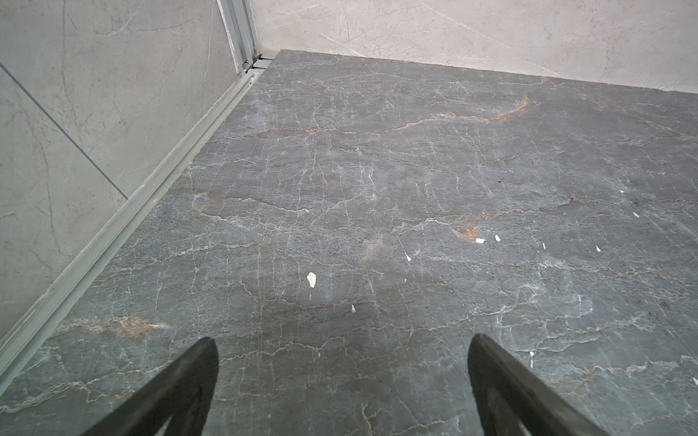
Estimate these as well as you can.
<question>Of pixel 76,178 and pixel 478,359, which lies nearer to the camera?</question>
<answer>Pixel 478,359, by the look of it.</answer>
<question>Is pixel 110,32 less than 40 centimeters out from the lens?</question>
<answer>yes</answer>
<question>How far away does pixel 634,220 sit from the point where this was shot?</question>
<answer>Its depth is about 21.1 centimeters.</answer>
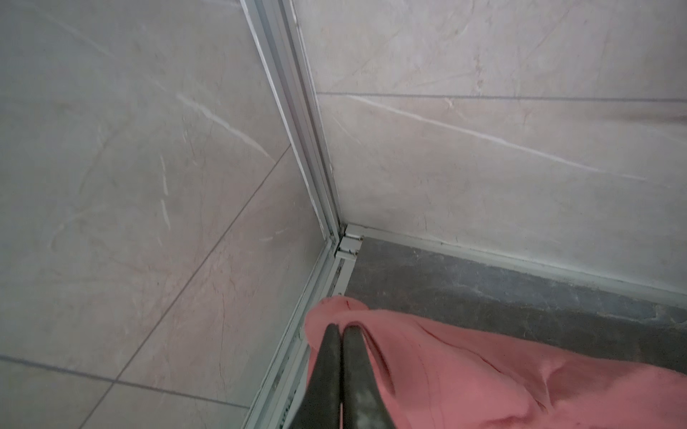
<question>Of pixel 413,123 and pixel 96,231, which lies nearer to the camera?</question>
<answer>Pixel 96,231, by the look of it.</answer>
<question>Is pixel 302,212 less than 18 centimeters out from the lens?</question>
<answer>no</answer>
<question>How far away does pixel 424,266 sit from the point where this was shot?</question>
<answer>Its depth is about 36.9 centimeters.</answer>
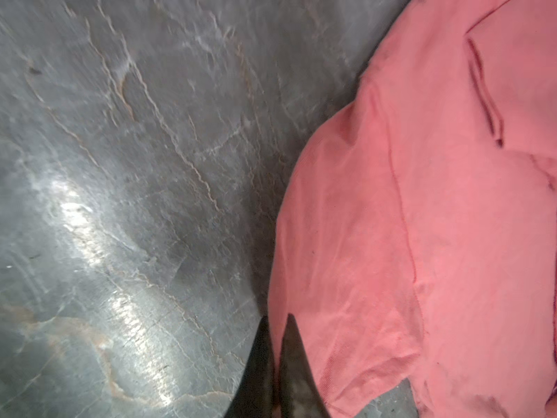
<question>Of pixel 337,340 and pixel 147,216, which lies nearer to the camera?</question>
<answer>Pixel 147,216, by the look of it.</answer>
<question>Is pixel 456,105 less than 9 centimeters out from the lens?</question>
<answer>no</answer>
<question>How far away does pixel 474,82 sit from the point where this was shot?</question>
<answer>Its depth is about 16.5 centimeters.</answer>
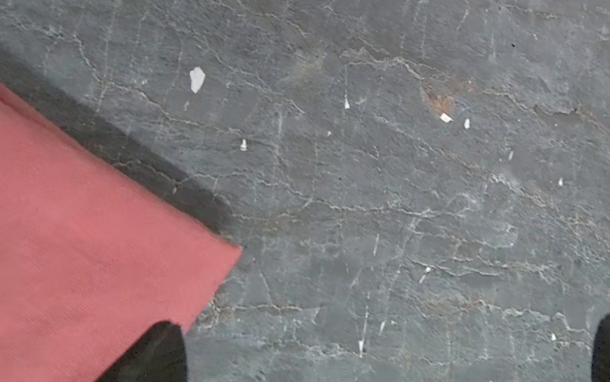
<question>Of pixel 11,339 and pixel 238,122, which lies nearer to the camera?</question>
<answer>Pixel 11,339, by the look of it.</answer>
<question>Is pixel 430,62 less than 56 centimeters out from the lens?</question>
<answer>yes</answer>
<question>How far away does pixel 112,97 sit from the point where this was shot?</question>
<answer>Its depth is about 22.6 centimeters.</answer>
